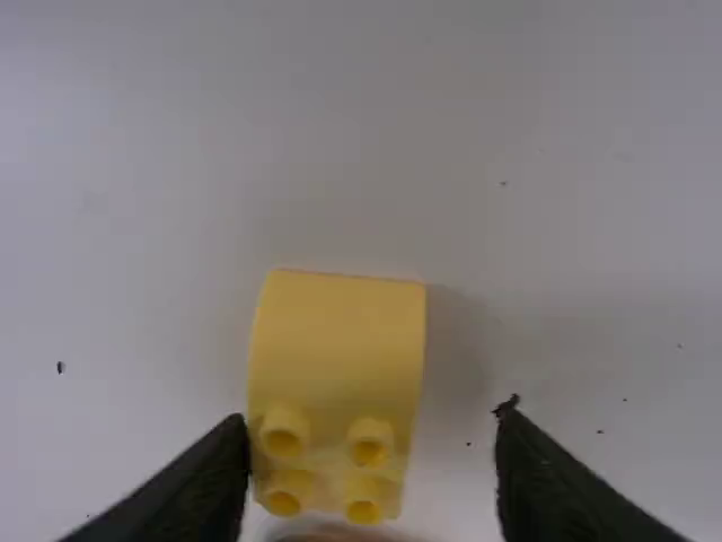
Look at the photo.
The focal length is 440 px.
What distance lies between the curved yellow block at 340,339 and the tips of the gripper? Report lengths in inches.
That's about 1.1 in.
